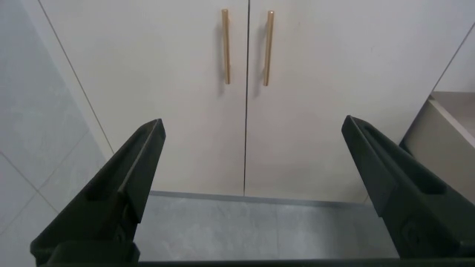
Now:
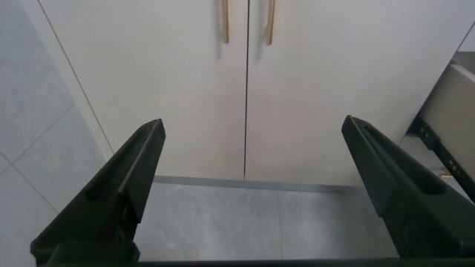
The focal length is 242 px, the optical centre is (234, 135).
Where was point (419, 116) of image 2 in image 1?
[404, 142]
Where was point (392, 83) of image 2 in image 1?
[378, 115]
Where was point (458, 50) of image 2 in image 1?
[434, 88]
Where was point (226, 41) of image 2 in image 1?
[228, 82]
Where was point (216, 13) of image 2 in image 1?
[218, 59]
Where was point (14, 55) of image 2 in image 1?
[39, 93]
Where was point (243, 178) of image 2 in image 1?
[242, 193]
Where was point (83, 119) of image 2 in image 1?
[96, 143]
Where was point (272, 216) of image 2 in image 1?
[269, 229]
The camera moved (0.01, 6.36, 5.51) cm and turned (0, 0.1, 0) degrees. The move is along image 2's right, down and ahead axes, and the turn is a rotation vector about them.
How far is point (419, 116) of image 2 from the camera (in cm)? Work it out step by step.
In image 1: (404, 142)
Lens distortion: small
With the camera's turn undone = (404, 142) rotated by (0, -0.1, 0) degrees = (403, 142)
Parallax in y = 142 − 116 = 26 px
Pixels from centre = 142 − 135 = 7 px
Depth = (focal length × move down − pixels from centre × move ahead) ÷ parallax = (242 × 6.36 − 7 × 5.51) ÷ 26 = (1539.12 − 38.57) ÷ 26 = 1500.55 ÷ 26 = 57.7 cm
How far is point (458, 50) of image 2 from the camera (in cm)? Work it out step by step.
In image 1: (434, 88)
Lens distortion: too large to triangulate
Depth by eye ≈ 44.5 cm
